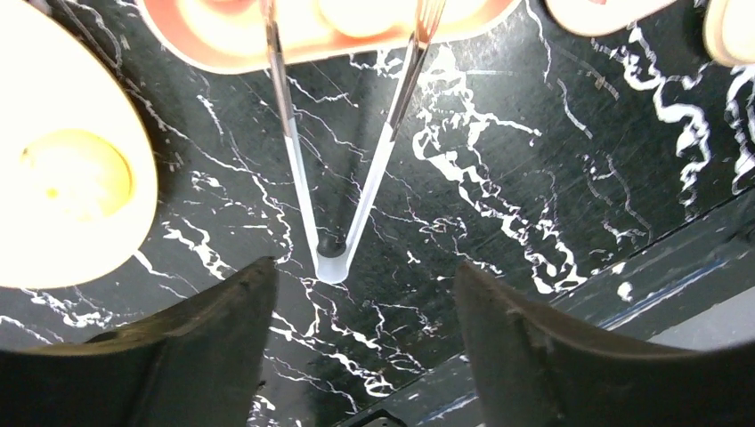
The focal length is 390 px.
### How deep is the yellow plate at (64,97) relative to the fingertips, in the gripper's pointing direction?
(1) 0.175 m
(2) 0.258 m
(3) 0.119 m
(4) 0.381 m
(3)

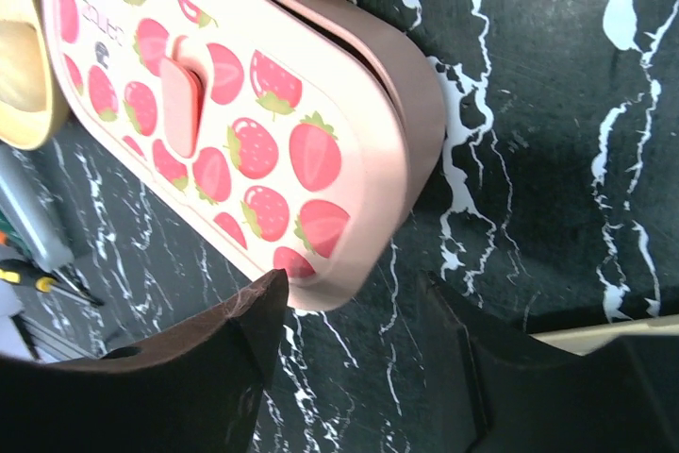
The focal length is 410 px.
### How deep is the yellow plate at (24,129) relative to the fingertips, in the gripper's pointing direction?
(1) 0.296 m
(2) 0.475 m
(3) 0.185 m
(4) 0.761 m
(3)

